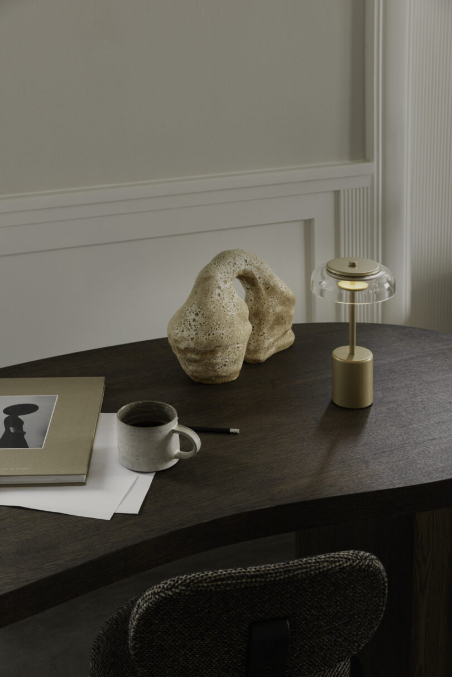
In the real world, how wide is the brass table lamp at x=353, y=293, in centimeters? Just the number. 13
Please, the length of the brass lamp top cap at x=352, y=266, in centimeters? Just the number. 9
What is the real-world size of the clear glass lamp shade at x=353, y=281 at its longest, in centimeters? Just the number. 14
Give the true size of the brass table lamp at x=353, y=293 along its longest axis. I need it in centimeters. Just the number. 25
